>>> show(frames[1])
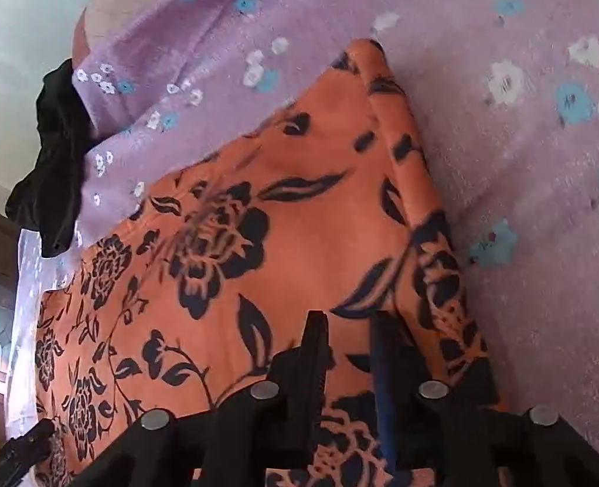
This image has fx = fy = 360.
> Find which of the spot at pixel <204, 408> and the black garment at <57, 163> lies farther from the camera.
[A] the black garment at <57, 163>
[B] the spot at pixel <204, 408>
[A]
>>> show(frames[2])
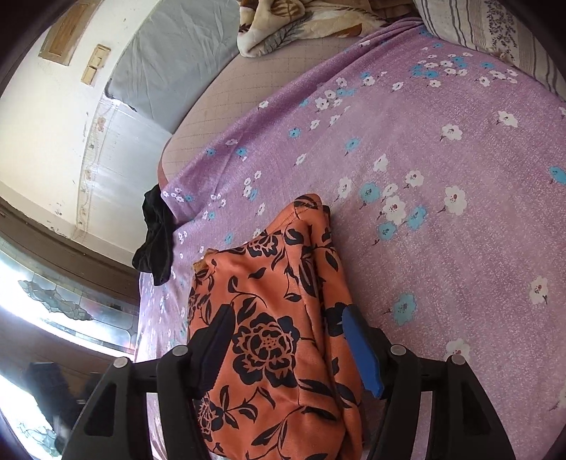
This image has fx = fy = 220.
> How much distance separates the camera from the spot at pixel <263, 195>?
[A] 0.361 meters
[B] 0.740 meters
[A]
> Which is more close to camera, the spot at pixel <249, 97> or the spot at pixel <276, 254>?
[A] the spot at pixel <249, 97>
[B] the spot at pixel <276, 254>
[B]
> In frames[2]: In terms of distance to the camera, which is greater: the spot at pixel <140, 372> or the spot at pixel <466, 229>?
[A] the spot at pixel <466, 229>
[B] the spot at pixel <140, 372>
[A]
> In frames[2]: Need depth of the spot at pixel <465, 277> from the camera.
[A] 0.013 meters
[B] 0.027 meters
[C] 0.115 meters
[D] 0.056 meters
[C]
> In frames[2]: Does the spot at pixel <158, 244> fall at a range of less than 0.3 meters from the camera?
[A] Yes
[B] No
[B]
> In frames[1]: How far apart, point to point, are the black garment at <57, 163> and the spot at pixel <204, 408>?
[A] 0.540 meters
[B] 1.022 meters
[A]
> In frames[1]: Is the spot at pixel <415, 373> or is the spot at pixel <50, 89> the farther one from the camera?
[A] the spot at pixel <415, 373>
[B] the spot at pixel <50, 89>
[B]
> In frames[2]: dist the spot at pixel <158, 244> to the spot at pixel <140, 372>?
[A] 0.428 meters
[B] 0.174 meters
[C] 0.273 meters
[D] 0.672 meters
[D]
